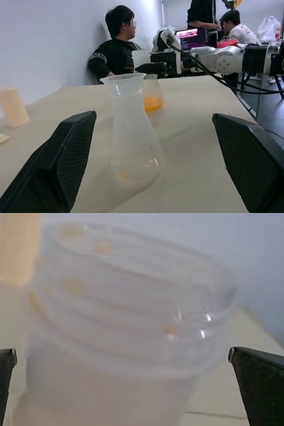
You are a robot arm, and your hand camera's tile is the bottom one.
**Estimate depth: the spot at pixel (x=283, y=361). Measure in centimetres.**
around 8.6 centimetres

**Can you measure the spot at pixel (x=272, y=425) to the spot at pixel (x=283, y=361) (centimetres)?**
around 1.7 centimetres

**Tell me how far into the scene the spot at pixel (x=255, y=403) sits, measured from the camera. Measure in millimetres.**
around 89 millimetres

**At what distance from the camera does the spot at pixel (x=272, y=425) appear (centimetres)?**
around 7.9 centimetres

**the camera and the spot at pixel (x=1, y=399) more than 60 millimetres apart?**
yes

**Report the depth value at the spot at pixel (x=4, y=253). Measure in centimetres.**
around 45.8 centimetres

